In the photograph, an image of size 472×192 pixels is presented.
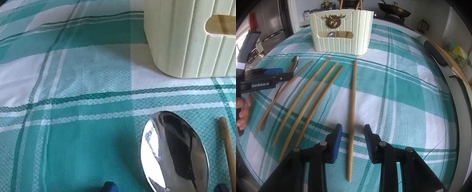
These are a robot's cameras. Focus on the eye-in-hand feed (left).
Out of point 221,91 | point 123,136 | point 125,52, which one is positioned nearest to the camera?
point 123,136

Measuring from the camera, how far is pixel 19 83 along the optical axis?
0.20 meters

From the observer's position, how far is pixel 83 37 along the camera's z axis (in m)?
0.25

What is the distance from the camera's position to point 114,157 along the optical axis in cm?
13.3

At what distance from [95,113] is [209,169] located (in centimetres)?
9.6

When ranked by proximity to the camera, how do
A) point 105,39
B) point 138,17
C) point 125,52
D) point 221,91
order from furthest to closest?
point 138,17, point 105,39, point 125,52, point 221,91

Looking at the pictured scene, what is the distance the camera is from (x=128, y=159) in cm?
13.1

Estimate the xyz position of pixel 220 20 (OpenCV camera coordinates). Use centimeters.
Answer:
(7.5, -6.3, 13.6)

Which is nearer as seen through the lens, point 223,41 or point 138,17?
point 223,41

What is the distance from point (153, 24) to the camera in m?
0.19

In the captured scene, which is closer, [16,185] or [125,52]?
[16,185]

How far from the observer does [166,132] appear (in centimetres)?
12.2

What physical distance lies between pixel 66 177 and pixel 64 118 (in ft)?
0.17

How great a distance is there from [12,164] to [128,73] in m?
0.13

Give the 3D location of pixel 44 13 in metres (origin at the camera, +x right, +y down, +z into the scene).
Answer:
(-0.143, -0.158, 0.345)

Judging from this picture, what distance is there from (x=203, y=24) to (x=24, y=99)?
0.559 feet

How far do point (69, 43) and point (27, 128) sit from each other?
0.409 ft

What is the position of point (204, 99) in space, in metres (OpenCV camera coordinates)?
(0.072, 0.002, 0.160)

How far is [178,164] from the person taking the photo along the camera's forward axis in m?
0.11

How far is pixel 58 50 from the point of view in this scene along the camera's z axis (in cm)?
23.8

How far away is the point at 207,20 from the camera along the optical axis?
0.14m

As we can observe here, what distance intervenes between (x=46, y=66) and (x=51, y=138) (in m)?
0.10
